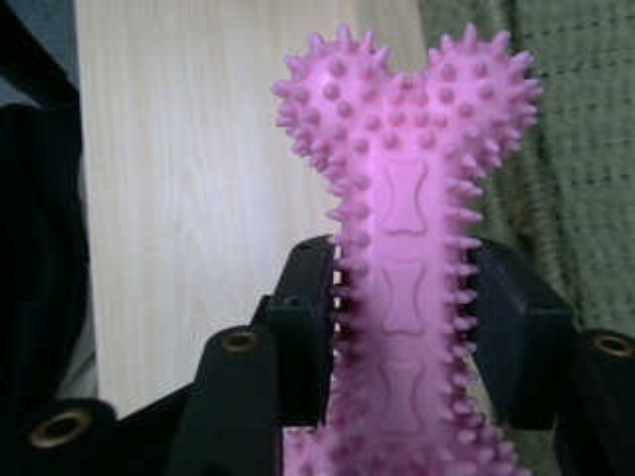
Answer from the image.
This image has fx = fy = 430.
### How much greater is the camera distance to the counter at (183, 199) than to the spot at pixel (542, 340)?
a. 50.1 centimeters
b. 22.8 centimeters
b.

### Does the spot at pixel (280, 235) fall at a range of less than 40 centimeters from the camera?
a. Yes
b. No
a.

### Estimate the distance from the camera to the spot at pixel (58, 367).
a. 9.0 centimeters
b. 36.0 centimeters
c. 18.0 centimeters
b.

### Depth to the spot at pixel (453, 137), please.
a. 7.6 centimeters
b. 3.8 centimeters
a.

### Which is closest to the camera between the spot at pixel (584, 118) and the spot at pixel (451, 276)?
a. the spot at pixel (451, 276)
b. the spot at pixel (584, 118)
a.

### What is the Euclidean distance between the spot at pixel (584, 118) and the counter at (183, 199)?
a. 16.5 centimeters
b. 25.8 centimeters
b.

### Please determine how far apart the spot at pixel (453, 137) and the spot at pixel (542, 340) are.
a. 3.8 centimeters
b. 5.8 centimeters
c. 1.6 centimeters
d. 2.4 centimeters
a.

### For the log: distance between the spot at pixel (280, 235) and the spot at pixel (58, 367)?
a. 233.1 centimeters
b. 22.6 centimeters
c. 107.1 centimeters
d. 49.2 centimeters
b.

